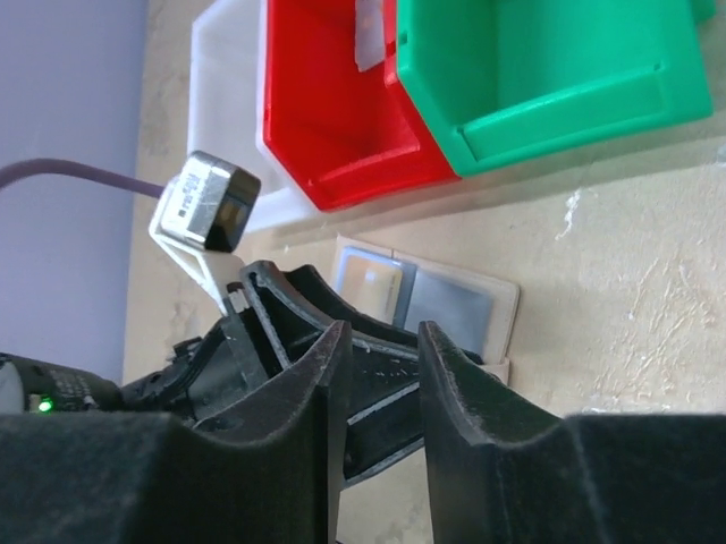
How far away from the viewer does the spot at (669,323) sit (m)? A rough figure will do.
0.21
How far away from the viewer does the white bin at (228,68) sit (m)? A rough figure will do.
0.43
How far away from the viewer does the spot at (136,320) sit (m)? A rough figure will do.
0.69
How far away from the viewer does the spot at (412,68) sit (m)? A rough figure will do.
0.23
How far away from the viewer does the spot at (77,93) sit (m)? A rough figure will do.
0.74
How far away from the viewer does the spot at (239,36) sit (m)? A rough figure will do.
0.42
